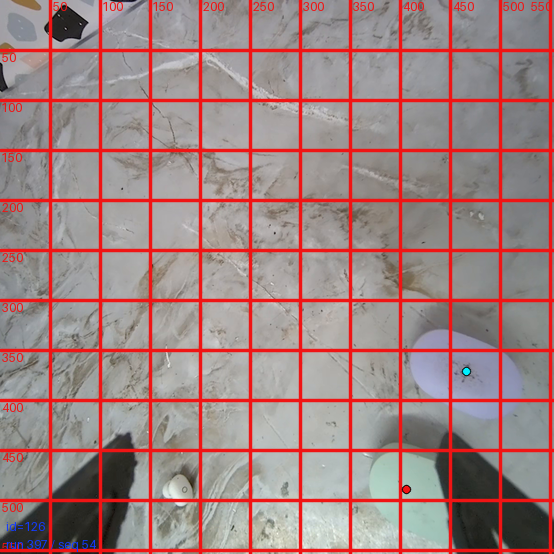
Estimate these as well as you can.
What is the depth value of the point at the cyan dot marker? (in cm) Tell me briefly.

Close to 17.8 cm.

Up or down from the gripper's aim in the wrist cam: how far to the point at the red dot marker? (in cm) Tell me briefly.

Target offset 10.0 cm down.

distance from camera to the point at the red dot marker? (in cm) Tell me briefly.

About 18.1 cm from the camera.

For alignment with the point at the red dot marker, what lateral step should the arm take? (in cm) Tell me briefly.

Roughly 7.2 cm to the right for the point at the red dot marker.

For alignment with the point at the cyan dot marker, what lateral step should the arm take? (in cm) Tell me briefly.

Roughly 10.5 cm to the right for the point at the cyan dot marker.

